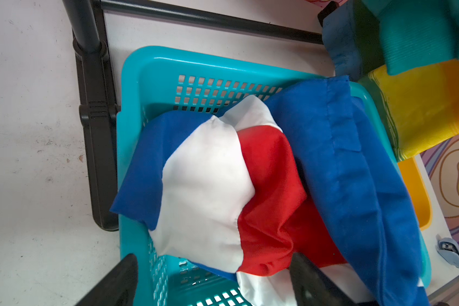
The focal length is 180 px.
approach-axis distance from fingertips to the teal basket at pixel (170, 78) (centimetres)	13.6
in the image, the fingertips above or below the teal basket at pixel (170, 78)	below
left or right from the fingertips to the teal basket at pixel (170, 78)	left
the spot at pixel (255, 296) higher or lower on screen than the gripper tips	lower
